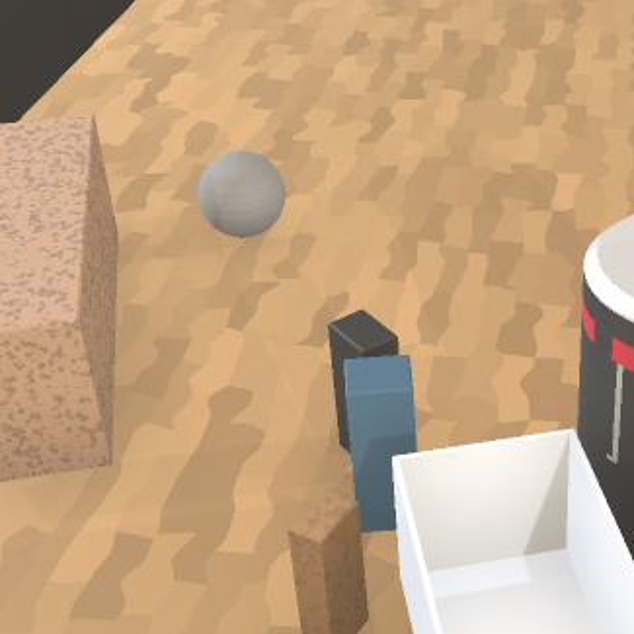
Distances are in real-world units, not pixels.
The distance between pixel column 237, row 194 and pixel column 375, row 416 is 211 mm.
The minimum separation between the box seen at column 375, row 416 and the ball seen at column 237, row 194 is 185 mm.
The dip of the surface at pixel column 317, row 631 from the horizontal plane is 90°.
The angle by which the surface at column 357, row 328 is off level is 1°.
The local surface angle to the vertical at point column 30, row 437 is 0°.
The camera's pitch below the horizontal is 34°.
